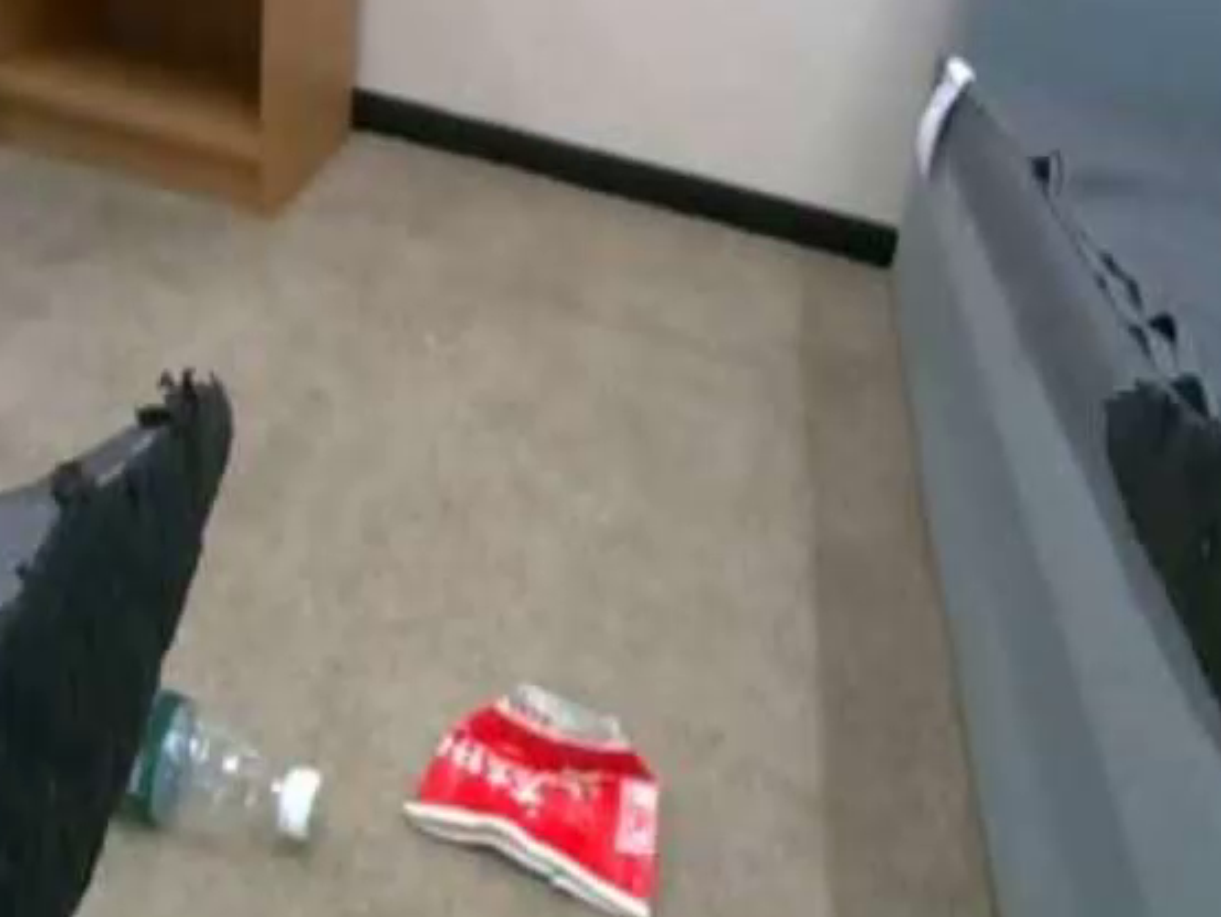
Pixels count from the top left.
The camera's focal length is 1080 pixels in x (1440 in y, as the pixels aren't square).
Can you estimate how long the red-and-white packet seen at (536, 777) is? A rough figure will do. Spell it out. -> sixteen centimetres
